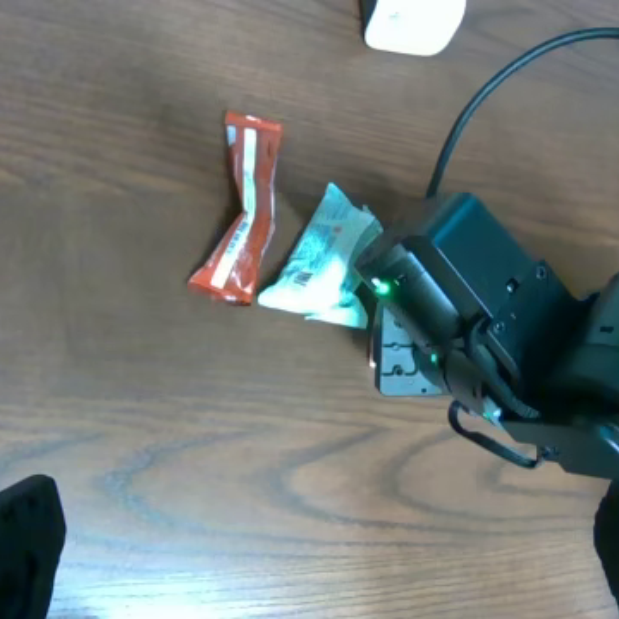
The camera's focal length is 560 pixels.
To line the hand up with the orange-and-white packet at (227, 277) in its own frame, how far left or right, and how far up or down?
7.8 cm to the left and 9.2 cm down.
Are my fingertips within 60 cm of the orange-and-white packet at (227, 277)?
Yes.
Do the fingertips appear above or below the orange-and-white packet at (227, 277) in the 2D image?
Below.
